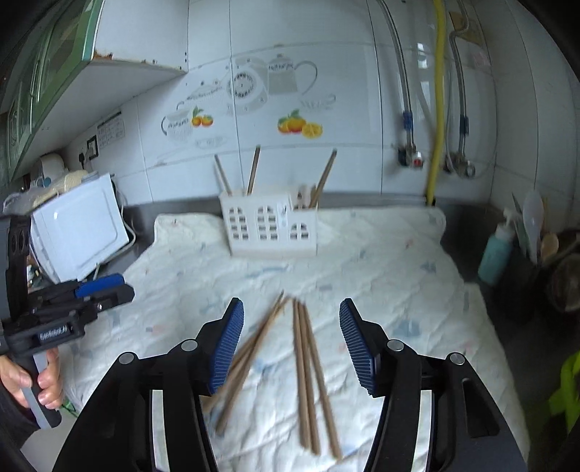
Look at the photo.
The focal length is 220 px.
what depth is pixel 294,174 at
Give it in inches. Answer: about 19.6 inches
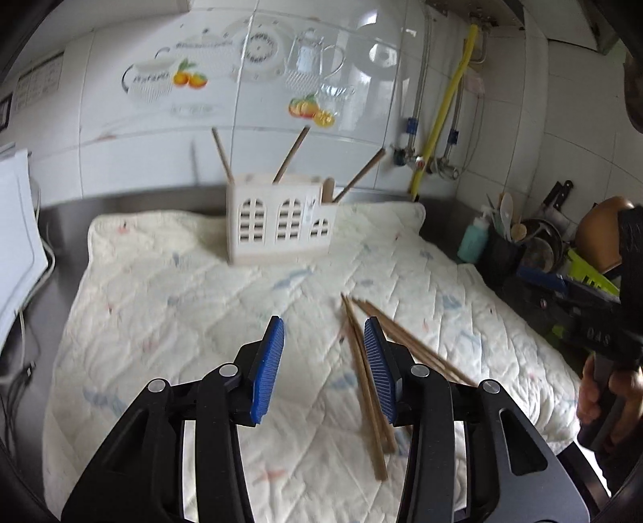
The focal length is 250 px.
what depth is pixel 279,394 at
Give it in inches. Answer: about 8.7 inches
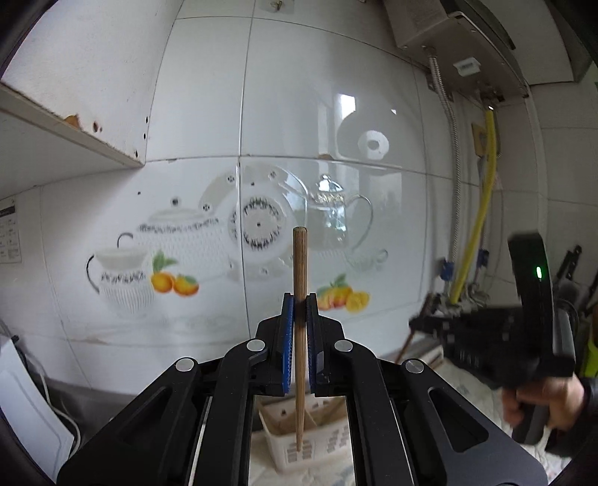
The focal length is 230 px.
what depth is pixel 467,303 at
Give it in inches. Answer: about 19.0 inches
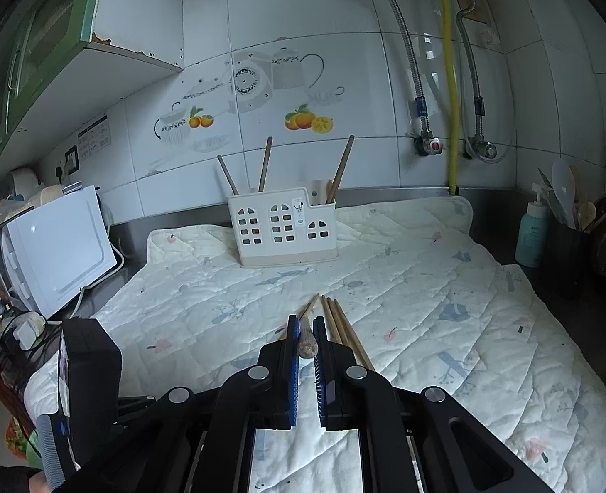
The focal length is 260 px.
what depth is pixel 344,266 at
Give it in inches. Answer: about 17.5 inches
